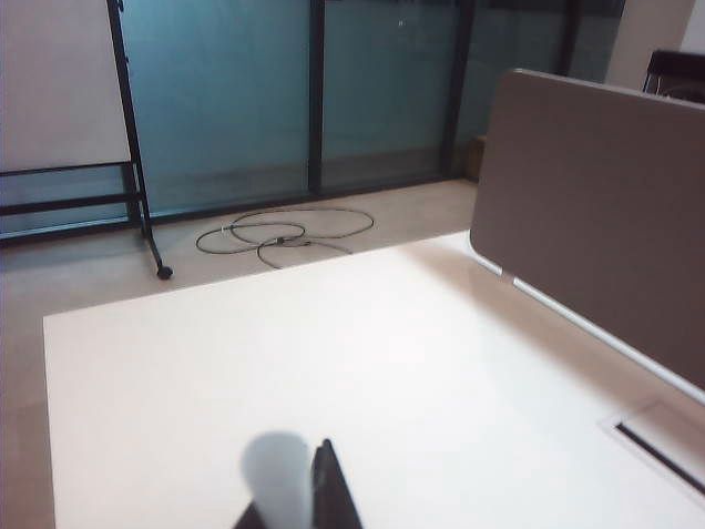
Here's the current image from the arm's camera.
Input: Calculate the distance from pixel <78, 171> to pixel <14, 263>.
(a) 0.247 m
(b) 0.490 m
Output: b
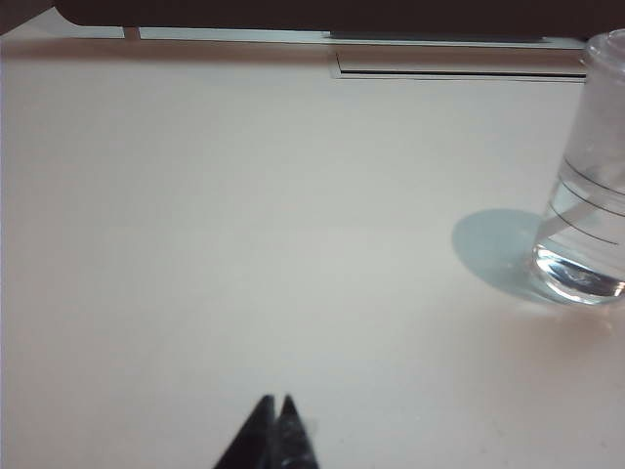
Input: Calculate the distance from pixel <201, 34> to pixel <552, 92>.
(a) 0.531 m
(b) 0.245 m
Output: a
